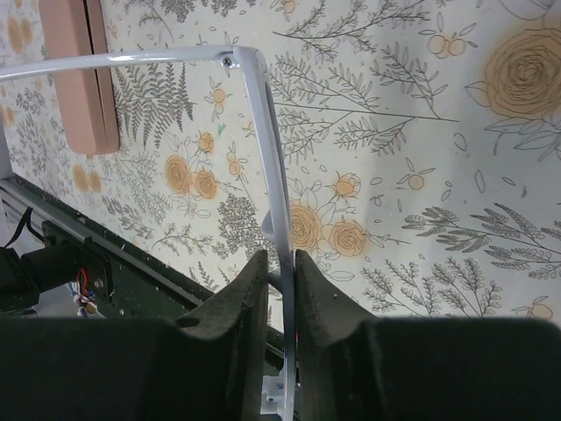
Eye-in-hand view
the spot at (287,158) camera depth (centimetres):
26
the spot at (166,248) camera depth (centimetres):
39
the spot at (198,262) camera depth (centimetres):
36
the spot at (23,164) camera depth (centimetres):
58
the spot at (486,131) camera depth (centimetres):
18
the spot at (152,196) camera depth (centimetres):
38
